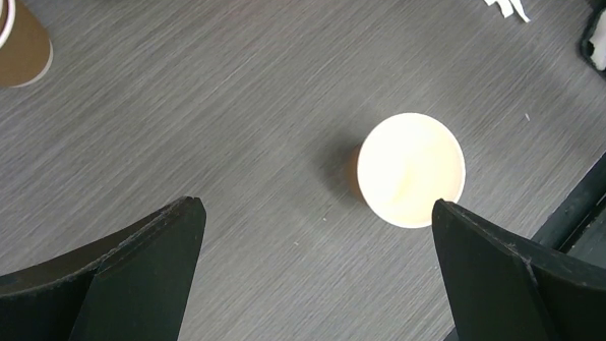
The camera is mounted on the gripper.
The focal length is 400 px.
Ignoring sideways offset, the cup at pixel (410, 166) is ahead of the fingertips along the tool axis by 12.9cm.
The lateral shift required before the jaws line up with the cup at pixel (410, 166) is 7.5cm right.
